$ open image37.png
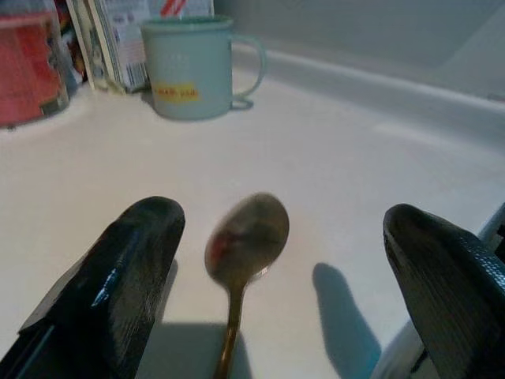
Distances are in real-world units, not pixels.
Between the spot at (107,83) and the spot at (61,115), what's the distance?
approx. 3.0 in
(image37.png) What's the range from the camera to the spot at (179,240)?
approx. 4.0 in
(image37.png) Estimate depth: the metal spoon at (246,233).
approx. 6.6 in
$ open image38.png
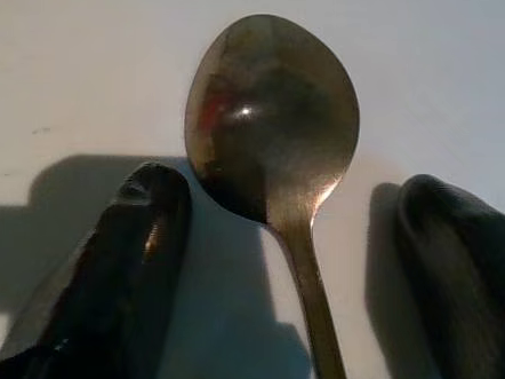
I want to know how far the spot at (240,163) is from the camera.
approx. 4.2 in
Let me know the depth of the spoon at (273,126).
approx. 4.3 in
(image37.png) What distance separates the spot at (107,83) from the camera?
approx. 14.5 in
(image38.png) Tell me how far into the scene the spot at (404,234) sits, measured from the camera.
approx. 3.8 in
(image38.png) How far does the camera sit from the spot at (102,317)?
approx. 2.5 in
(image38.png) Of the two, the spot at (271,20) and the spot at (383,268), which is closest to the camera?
the spot at (383,268)
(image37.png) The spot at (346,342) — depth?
approx. 4.8 in
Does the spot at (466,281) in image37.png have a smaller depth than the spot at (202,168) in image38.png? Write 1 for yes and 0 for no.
1
